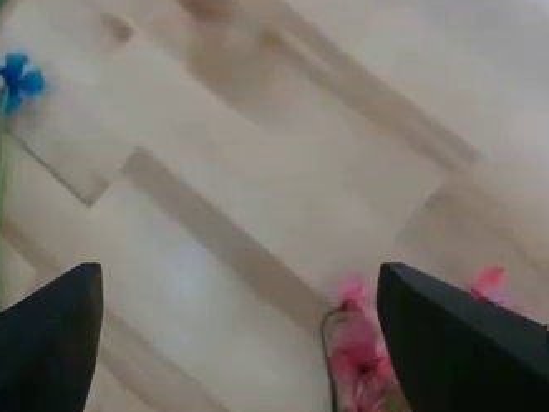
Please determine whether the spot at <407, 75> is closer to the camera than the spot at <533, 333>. no
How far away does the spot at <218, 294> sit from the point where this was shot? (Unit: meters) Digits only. 0.269
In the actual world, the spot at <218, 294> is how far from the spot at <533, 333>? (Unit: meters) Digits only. 0.200
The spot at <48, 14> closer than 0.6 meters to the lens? yes
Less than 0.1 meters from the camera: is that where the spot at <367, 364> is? no
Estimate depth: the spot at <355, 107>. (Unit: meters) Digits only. 0.273
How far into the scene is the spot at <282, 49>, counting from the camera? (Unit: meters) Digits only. 0.277
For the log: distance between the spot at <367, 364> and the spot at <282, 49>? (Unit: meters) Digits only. 0.158
